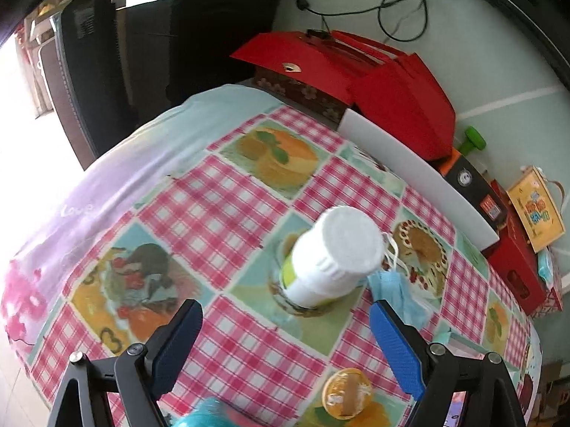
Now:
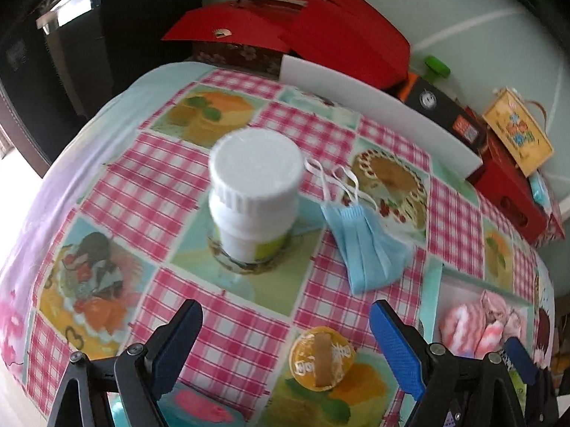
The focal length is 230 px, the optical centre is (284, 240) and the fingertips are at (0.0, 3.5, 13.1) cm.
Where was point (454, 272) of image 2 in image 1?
[458, 336]
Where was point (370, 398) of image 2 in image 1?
out of view
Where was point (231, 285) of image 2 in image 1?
[283, 324]
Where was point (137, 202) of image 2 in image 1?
[202, 226]
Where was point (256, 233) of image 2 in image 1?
[328, 291]
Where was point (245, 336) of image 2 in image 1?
[288, 368]
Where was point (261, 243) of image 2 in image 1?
[326, 297]
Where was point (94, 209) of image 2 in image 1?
[154, 219]
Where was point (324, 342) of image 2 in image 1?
[353, 381]
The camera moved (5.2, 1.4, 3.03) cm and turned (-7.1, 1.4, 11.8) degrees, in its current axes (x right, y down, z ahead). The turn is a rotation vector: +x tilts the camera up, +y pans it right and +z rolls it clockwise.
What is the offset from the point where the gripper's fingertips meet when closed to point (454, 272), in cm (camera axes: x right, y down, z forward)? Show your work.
Match in image 1: (458, 336)
Lens distortion: too large to triangulate
Estimated depth ≈ 19.0 cm
Right of the camera ≈ 17.9 cm
Down from the camera ≈ 3.4 cm
From the fingertips = (right, down, depth) - fingertips = (17.9, 3.4, 19.0) - (0.0, 3.5, 13.1) = (17.9, -0.1, 5.9) cm
If I closed now, would that point be between the fingertips? no
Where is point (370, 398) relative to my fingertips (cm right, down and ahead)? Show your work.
Match in image 1: out of view, so can't triangulate
Estimated depth ≈ 16.1 cm
Right of the camera ≈ 7.8 cm
Down from the camera ≈ 14.3 cm
From the fingertips = (right, down, depth) - fingertips = (7.8, 14.3, 16.1) - (0.0, 3.5, 13.1) = (7.8, 10.8, 3.0) cm
If I closed now, would that point be between the fingertips? no
